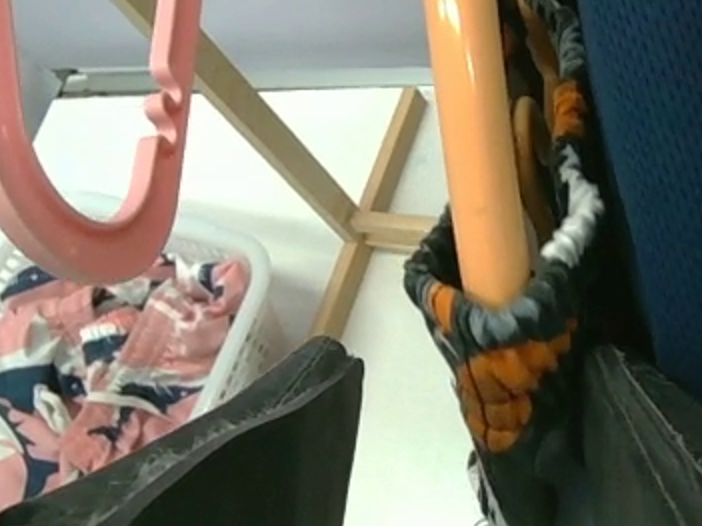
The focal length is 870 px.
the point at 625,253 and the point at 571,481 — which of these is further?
the point at 571,481

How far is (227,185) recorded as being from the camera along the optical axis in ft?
2.578

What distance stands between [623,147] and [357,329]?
0.556m

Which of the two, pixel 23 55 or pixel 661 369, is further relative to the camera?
pixel 23 55

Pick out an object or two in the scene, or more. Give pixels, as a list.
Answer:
- bare pink hanger (21, 147)
- orange hanger (463, 27)

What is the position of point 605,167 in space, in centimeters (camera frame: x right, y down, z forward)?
(3.7, -1.4, 12.2)

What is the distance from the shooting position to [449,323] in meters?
0.131

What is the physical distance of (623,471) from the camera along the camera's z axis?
0.104 meters

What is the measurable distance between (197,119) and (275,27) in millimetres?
120

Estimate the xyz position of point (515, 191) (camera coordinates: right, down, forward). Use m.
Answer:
(0.024, -0.010, 0.121)

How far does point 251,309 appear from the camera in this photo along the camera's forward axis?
0.593 metres

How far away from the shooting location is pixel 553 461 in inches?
5.74

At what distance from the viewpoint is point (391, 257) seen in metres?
0.676

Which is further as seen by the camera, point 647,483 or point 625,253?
point 625,253

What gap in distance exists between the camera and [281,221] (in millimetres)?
740

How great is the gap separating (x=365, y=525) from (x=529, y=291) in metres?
0.503

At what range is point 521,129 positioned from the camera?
0.134 metres

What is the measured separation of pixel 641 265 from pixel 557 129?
2.6 centimetres
